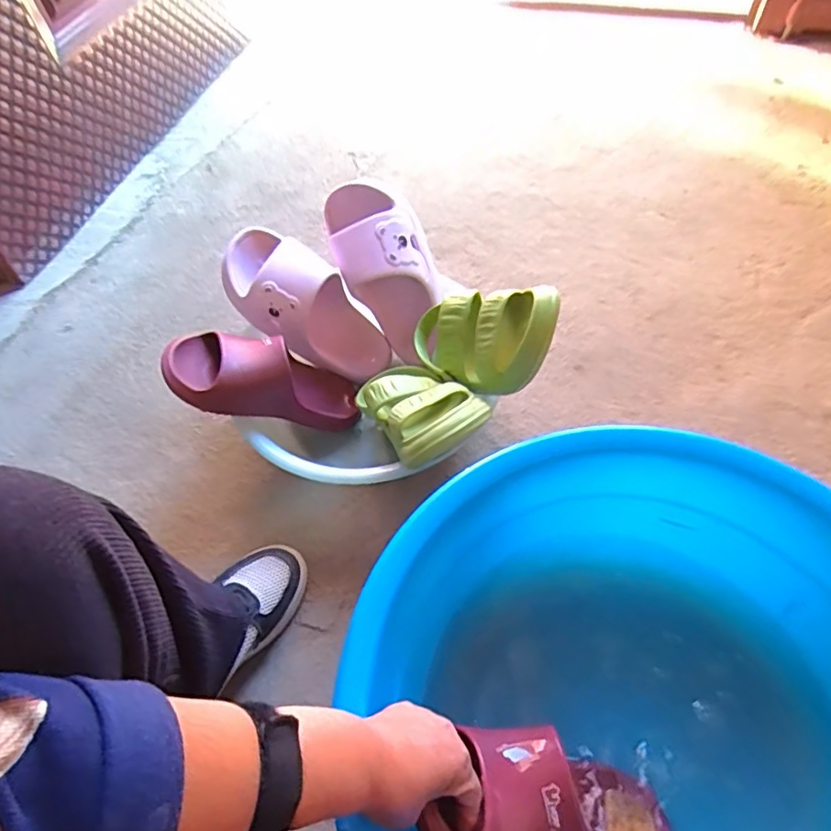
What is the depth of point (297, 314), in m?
0.676
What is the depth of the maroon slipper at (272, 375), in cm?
65.6
